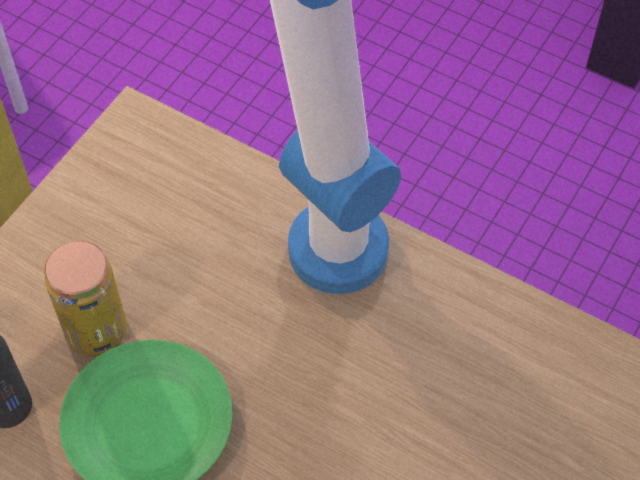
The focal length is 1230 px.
Q1. distance camera the plate at pixel x=146, y=414
a. 1.49 m b. 5.41 m c. 2.84 m d. 0.79 m
A1. a. 1.49 m

Q2. Ranking the spot at pixel x=39, y=478 and the spot at pixel x=468, y=209 by distance from the camera, which comes out farther?
a. the spot at pixel x=39, y=478 b. the spot at pixel x=468, y=209
A2. b. the spot at pixel x=468, y=209

Q3. What's the camera's distance to the jar at pixel x=85, y=297?
a. 1.43 m b. 3.75 m c. 6.08 m d. 2.32 m
A3. a. 1.43 m

Q4. dist the plate at pixel x=146, y=414 to the jar at pixel x=85, y=297?
a. 0.17 m b. 0.31 m
A4. a. 0.17 m

Q5. In three-dimensional space, how far apart are the spot at pixel x=153, y=344 and the spot at pixel x=77, y=381?
a. 0.10 m b. 0.06 m
A5. a. 0.10 m

Q6. I need to know: is the spot at pixel x=615, y=28 over 1.1 m from the camera?
a. No b. Yes
A6. b. Yes

